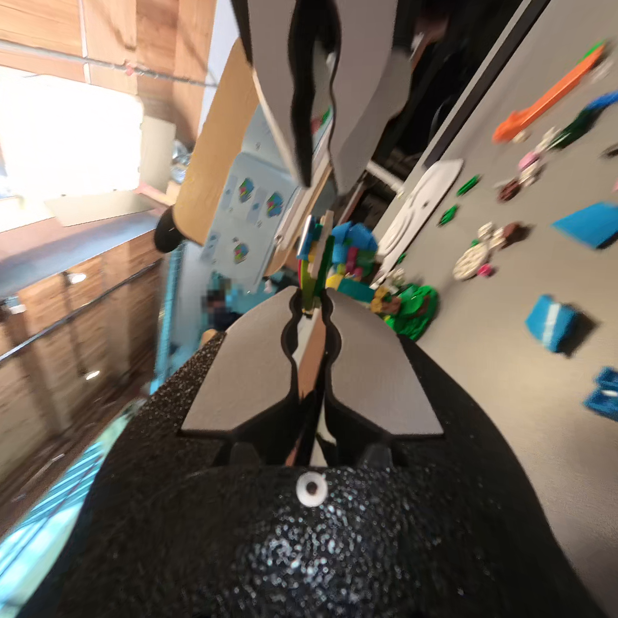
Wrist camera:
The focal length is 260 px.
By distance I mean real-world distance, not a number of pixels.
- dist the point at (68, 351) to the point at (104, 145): 4.76 m
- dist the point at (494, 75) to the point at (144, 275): 5.50 m
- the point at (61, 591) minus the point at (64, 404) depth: -4.37 m
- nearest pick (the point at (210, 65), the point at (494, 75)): the point at (494, 75)
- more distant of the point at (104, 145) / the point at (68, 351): the point at (68, 351)
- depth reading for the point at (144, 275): 4.76 m
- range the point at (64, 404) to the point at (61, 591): 6.21 m
